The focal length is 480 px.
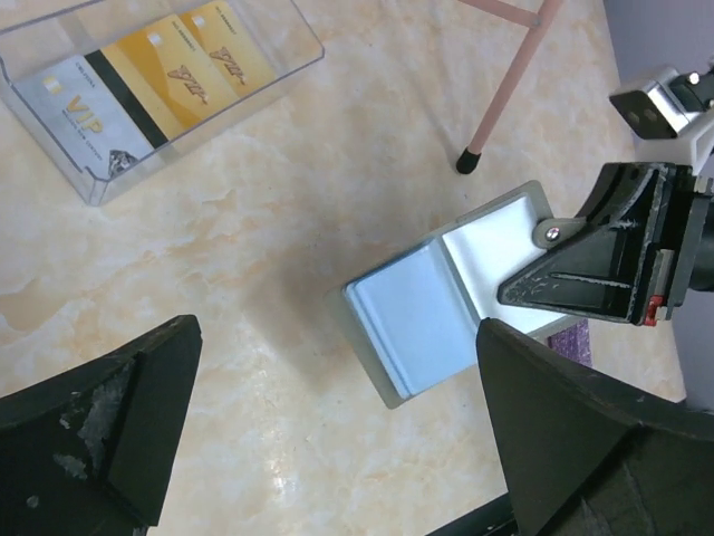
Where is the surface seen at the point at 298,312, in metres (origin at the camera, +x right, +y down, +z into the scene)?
(-0.048, 0.036, 0.389)

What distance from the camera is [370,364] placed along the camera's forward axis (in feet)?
1.068

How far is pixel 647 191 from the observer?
299mm

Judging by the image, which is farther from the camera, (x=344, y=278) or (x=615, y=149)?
(x=615, y=149)

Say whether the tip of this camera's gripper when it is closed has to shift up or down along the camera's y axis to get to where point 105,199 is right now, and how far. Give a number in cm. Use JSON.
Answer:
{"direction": "up", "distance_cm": 6.6}

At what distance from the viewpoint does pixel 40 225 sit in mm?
297

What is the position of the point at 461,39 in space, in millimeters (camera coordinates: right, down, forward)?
(117, -259, 551)

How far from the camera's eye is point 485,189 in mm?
537

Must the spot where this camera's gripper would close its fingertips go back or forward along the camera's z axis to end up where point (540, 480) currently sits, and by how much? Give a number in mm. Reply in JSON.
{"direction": "back", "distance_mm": 46}

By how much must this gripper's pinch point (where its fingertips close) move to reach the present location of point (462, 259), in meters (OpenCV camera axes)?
(0.075, -0.025, 0.168)

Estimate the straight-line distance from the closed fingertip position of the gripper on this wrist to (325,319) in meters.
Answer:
0.255

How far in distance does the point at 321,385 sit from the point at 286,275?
0.094 metres

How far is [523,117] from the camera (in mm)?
594

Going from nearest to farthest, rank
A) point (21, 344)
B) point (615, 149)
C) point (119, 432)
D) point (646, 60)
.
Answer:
point (119, 432) → point (21, 344) → point (615, 149) → point (646, 60)

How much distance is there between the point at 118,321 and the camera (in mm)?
315

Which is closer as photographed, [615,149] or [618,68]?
[615,149]

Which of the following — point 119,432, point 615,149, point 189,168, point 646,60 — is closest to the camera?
point 119,432

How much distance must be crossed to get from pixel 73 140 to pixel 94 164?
2.0cm

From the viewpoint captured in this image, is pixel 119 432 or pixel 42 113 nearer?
pixel 119 432

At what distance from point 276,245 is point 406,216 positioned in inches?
5.59

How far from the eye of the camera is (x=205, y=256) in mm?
353

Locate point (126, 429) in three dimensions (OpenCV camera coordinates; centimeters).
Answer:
(-4.8, 3.3, 9.7)

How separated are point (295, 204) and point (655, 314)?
26.7 centimetres

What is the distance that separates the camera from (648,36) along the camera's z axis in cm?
75.0

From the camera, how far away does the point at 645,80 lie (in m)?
0.302

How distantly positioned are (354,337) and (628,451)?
0.255 m

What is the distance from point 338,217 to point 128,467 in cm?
33.9
